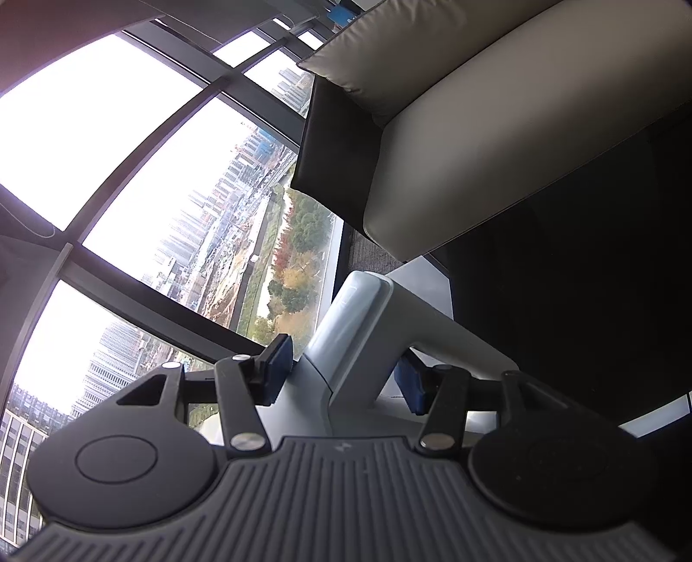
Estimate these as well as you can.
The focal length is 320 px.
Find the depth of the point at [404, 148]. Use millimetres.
882 millimetres

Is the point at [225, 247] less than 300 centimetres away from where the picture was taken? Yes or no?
yes

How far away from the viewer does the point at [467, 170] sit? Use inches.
25.2 inches

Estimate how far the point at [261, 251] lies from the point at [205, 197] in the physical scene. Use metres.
0.396 metres

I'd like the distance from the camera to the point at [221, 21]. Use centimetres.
175.1 centimetres

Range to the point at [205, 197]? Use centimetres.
143.3 centimetres

